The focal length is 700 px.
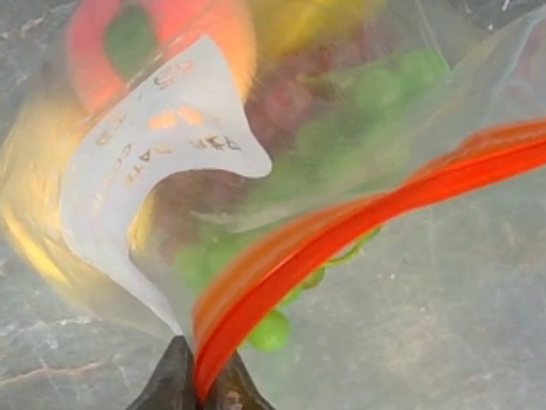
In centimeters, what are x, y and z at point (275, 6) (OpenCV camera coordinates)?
(0.1, -8.9, 32.3)

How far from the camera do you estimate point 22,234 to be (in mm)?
359

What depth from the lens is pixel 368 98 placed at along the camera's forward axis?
1.149ft

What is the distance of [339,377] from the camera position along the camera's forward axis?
0.39 meters

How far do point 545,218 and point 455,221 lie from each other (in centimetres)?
4.7

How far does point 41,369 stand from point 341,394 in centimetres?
17.1

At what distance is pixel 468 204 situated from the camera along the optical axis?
377mm

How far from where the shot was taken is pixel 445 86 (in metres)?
0.36

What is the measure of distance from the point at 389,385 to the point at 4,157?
24.5 centimetres

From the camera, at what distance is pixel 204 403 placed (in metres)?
0.10

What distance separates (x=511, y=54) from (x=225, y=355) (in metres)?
0.28

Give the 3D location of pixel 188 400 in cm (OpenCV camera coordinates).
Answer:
(-1.3, 3.0, 10.4)

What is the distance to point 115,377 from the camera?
0.38 m

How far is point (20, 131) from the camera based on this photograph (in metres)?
0.35

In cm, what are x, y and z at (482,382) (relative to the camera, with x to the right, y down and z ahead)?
(11.8, 10.1, 39.9)

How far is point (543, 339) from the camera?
39.6 centimetres

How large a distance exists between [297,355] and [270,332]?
2.4 centimetres

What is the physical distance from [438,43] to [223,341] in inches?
10.56
